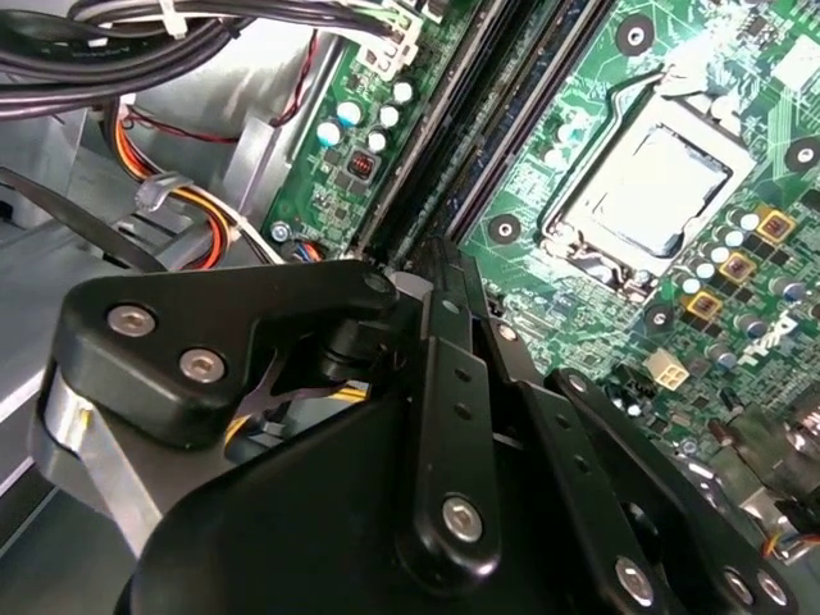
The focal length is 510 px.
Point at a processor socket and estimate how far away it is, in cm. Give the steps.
Location: (670, 167)
Opposite edges: (595, 149), (699, 233)
Apparent span = √((699 − 595)² + (233 − 149)²) = 134 px
Real span ≈ 5.0 cm
Depth = focal length × real span ÷ apparent span = 510 × 5.0 ÷ 134 = 19.0 cm
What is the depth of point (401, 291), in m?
0.131
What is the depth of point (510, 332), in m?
0.134
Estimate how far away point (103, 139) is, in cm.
16.0
